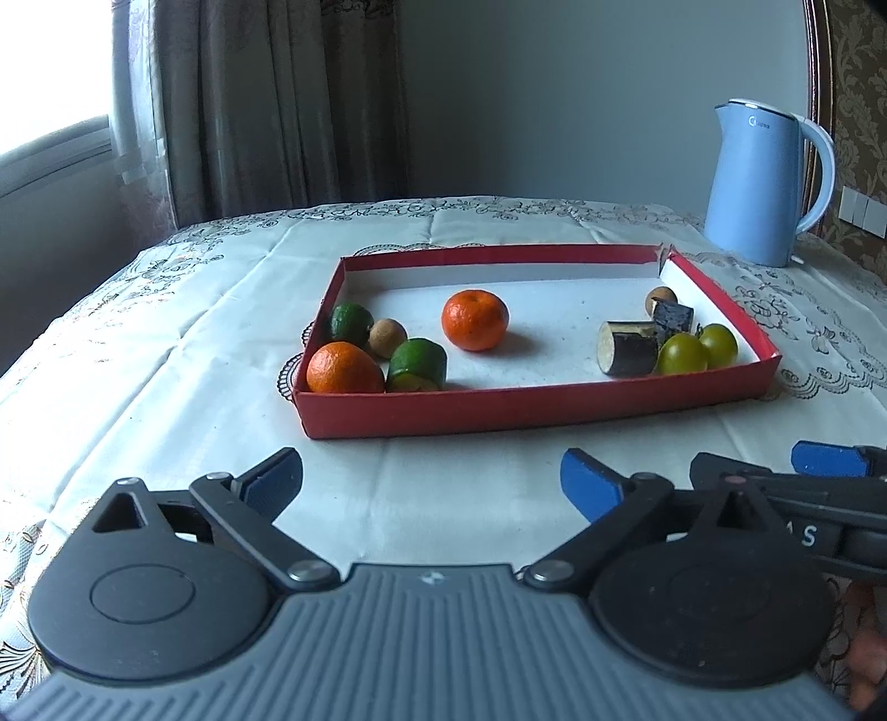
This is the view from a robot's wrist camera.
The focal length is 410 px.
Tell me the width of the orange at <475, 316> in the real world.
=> Close to 4.3 cm.
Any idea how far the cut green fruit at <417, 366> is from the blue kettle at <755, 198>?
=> approx 52.7 cm
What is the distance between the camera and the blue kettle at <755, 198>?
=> It's 40.3 cm away.
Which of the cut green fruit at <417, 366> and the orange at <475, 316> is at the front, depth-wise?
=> It looks like the cut green fruit is nearer.
